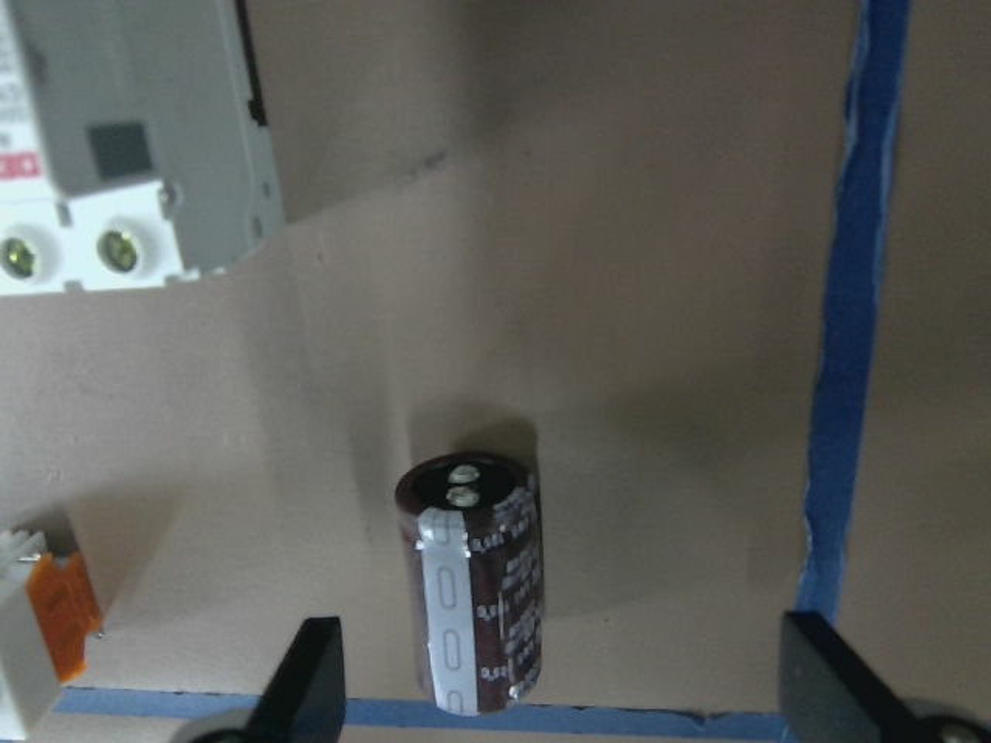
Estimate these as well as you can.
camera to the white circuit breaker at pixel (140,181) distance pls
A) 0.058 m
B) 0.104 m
B
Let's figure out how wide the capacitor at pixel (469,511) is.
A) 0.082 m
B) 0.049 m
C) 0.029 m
C
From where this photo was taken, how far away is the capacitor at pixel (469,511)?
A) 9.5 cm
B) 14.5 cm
B
